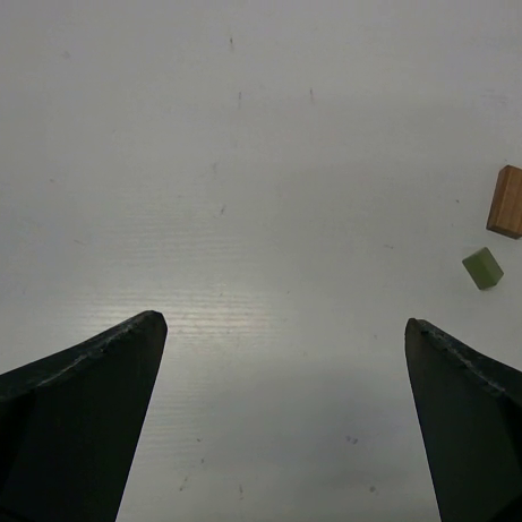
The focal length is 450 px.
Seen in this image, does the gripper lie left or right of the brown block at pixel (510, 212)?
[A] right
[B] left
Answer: B
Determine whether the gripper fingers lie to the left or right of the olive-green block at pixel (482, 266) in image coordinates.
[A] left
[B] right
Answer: A
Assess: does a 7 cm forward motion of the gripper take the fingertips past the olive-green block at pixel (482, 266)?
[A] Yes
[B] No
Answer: B
